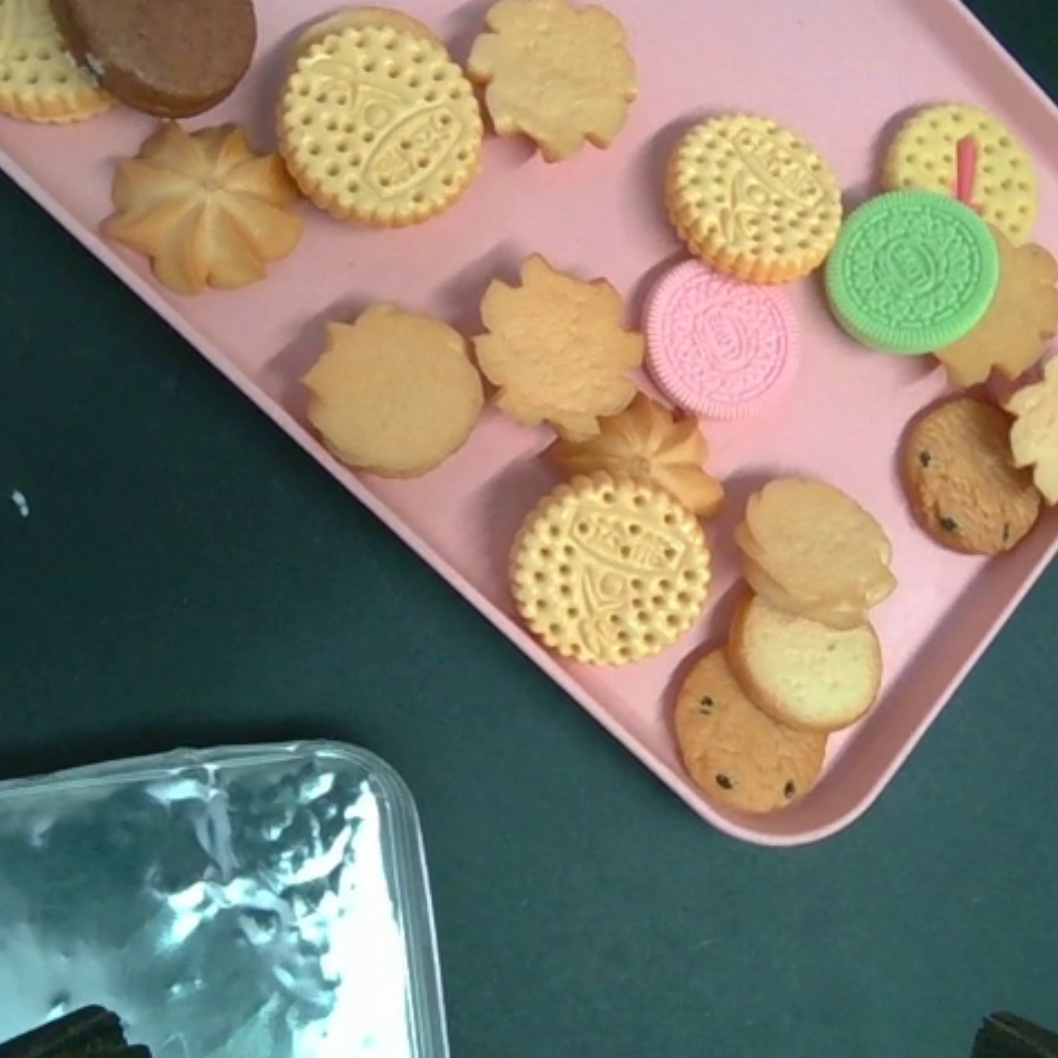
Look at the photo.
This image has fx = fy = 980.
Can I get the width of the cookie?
47 mm.
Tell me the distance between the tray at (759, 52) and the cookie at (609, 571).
155 mm.
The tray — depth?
270 mm.
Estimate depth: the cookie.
229 mm.
